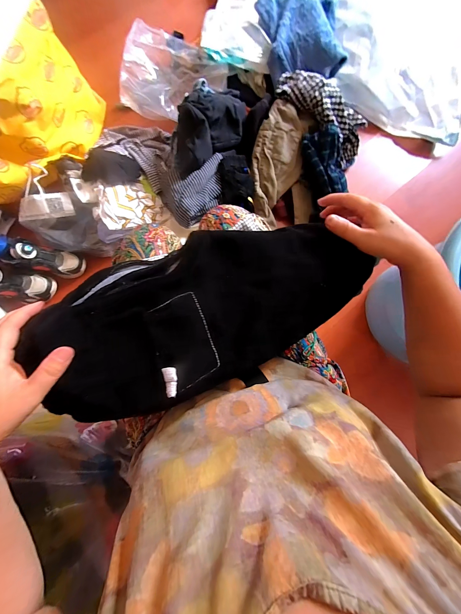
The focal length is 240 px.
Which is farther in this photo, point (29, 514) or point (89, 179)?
point (89, 179)

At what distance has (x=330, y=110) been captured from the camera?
0.707m

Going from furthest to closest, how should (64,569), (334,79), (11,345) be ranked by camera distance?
(334,79)
(64,569)
(11,345)

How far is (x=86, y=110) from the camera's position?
0.763 meters

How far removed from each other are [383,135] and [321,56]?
1.194 ft

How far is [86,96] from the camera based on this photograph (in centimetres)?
74.7

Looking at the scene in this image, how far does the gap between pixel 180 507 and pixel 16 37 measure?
38.09 inches

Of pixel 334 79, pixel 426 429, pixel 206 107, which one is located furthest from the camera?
pixel 334 79

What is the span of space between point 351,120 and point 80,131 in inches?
33.55

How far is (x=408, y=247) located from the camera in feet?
0.898

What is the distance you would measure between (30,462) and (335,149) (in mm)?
1028

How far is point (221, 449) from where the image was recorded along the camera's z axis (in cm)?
22.5

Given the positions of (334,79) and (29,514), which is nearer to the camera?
(29,514)

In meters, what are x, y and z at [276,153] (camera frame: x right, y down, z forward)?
(0.143, -0.474, 0.747)

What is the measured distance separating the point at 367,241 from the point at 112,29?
1.296m

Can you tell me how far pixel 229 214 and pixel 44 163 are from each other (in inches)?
25.91

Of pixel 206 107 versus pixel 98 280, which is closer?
pixel 98 280

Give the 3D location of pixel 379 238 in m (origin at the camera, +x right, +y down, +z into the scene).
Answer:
(0.176, -0.081, 0.286)

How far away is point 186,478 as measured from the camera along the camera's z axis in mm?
213

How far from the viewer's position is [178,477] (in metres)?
0.215

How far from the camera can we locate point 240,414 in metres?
0.276

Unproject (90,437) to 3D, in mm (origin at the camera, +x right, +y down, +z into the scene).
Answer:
(-317, 295, 548)

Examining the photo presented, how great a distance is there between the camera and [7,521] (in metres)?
0.220
